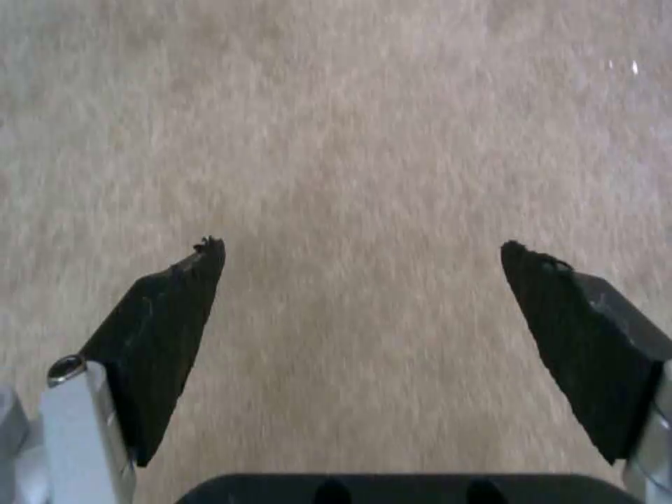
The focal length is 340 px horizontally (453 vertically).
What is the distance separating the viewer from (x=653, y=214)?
0.30m

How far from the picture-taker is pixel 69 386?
2.55 inches

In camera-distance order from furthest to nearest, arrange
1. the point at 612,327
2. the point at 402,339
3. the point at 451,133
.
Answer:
the point at 451,133
the point at 402,339
the point at 612,327

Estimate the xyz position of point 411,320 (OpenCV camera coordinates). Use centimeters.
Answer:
(5.3, 3.6, 24.6)

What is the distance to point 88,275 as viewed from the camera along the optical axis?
232 mm

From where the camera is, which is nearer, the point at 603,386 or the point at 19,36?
the point at 603,386

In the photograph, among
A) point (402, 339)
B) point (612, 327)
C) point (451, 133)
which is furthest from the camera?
point (451, 133)

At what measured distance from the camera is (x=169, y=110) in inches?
11.04

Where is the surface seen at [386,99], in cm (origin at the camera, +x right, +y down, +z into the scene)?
(4.4, -10.5, 30.9)

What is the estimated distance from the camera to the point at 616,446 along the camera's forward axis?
0.259 feet

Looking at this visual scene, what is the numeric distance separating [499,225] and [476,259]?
0.03m

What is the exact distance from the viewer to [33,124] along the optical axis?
0.26 m

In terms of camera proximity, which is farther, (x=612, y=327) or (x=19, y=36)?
(x=19, y=36)

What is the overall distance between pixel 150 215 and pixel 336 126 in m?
0.16

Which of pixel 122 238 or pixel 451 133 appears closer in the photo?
pixel 122 238

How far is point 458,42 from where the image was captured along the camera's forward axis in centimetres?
34.2

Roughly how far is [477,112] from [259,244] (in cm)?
21.9

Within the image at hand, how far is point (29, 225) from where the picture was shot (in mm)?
238

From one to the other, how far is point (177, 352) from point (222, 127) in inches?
8.64

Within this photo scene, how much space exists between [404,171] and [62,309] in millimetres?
258

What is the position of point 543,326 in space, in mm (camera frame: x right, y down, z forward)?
(62, 16, 102)

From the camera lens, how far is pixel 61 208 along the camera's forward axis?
0.801 ft

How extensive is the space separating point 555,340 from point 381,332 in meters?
0.15
